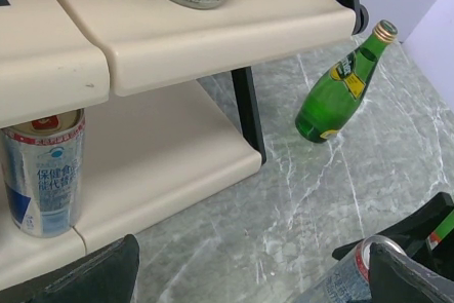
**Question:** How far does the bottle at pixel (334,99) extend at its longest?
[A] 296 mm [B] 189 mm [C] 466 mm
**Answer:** B

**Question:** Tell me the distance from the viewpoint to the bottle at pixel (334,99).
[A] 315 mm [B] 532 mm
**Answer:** B

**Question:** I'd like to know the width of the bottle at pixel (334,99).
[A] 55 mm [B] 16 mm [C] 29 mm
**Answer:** A

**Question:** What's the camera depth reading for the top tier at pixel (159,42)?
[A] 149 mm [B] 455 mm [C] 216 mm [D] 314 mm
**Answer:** C

